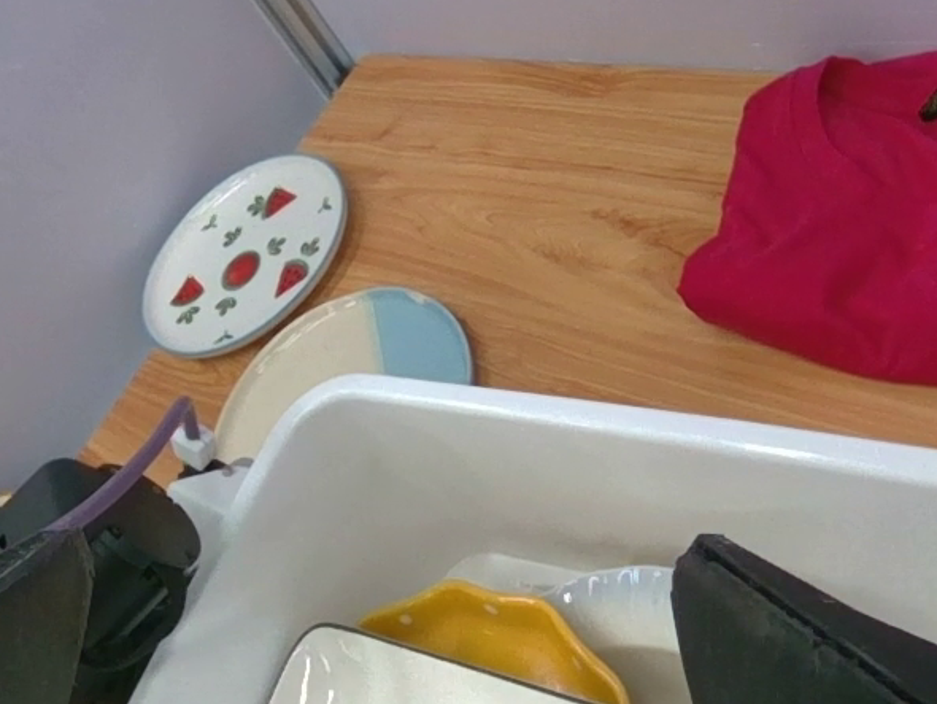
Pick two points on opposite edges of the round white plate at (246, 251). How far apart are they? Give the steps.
Real span ≈ 20.3 cm
Edge pixels: (152, 334), (337, 177)
Span in pixels = sqrt((337 - 152)^2 + (334 - 177)^2) = 243 px
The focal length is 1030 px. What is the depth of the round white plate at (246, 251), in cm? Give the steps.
Depth = focal length * real span / span in pixels = 1030 * 20.3 / 243 = 86.0 cm
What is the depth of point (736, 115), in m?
0.67
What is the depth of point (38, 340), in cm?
87.1
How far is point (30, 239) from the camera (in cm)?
84.0
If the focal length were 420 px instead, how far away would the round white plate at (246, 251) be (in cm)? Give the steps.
Depth = focal length * real span / span in pixels = 420 * 20.3 / 243 = 35.1 cm
